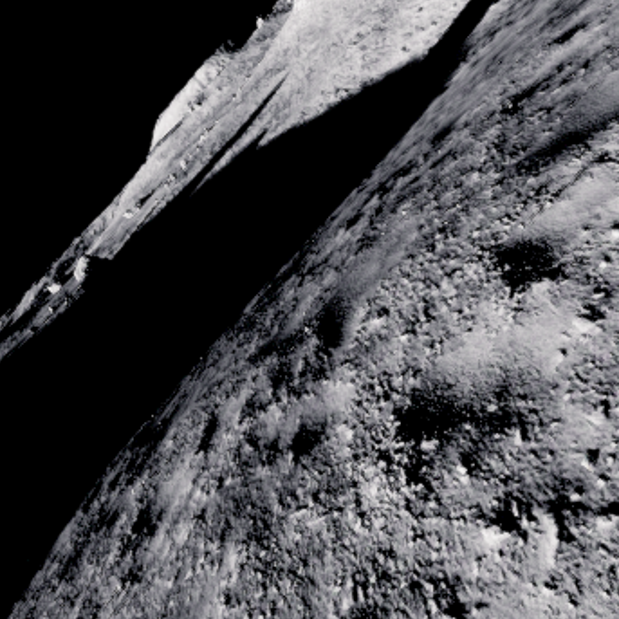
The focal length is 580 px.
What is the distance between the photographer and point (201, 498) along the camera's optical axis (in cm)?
518

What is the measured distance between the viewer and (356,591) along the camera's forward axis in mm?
2877

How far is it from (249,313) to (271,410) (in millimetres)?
6131

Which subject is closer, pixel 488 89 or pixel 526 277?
pixel 526 277

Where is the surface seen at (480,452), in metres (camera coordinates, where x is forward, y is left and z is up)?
(2.72, -0.75, -0.60)

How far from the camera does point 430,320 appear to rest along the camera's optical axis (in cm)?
386

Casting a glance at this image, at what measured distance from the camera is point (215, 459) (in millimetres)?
5594

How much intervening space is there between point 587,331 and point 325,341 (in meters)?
2.89

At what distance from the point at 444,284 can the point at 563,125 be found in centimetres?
152

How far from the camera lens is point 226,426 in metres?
6.03

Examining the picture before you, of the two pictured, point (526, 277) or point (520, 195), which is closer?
point (526, 277)

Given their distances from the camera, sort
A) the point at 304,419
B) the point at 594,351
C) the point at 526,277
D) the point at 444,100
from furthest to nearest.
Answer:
the point at 444,100
the point at 304,419
the point at 526,277
the point at 594,351

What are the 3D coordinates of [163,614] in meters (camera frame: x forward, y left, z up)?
(4.28, 0.99, -1.99)

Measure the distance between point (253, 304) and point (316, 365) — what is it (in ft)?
23.2

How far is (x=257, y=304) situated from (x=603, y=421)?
9.50 metres

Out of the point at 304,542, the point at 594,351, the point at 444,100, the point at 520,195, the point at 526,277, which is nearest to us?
the point at 594,351

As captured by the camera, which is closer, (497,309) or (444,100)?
(497,309)

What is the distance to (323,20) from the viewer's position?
6894 centimetres

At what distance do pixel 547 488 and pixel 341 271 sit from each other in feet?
15.1

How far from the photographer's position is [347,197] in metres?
15.2

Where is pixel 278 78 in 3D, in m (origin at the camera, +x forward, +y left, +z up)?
(73.78, 4.10, 31.36)

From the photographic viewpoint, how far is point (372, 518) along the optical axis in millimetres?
3109

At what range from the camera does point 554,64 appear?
564 centimetres
